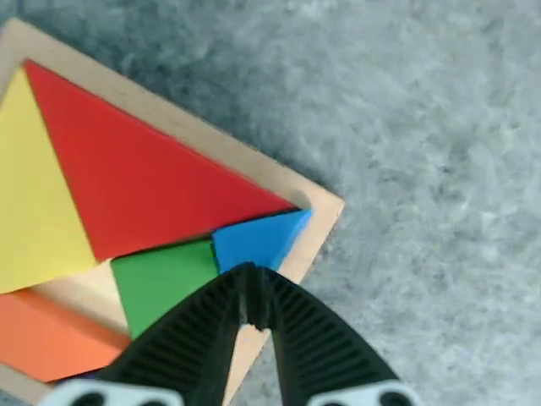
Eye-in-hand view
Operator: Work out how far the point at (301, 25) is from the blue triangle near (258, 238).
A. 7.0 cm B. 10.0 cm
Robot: A
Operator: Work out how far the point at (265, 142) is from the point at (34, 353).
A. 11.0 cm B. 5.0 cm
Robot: A
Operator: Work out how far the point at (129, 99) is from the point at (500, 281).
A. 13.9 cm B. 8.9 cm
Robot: A
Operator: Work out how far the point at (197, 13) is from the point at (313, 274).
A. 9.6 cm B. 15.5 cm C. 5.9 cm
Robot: A
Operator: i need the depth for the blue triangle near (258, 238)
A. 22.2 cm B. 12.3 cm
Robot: B
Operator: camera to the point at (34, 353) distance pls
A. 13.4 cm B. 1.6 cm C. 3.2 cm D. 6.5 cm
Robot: A
